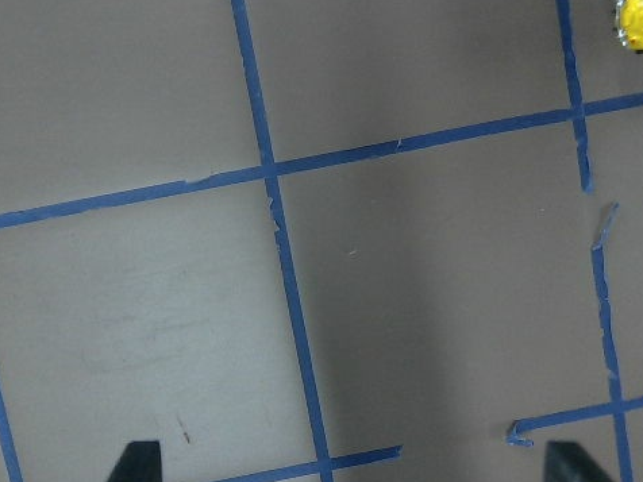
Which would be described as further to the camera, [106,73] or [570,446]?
[106,73]

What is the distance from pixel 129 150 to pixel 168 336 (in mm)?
147

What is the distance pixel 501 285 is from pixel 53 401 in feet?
1.196

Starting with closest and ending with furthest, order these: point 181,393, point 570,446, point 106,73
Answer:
point 570,446 → point 106,73 → point 181,393

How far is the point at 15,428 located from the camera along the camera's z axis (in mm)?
487

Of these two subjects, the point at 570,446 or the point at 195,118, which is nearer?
the point at 570,446

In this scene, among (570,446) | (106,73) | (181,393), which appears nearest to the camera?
(570,446)

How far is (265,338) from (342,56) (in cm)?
22.6

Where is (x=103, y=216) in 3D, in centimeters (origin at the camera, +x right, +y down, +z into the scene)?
(-16.6, -1.9, 47.3)

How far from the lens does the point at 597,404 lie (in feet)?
1.698

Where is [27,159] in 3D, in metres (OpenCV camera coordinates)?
(-0.221, -0.061, 0.464)

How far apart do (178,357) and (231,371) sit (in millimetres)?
43

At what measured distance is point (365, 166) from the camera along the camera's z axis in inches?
19.03

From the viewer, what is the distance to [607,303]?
50.9cm

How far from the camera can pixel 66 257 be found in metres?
0.474

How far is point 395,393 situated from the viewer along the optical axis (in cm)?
50.5

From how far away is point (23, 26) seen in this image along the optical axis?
17.87 inches

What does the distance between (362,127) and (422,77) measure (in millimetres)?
59

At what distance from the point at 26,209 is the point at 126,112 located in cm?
10.6

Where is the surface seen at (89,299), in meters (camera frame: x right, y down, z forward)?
(-0.179, 0.045, 0.479)

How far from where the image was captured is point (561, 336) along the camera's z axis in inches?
20.04

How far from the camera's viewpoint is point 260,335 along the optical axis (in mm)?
492
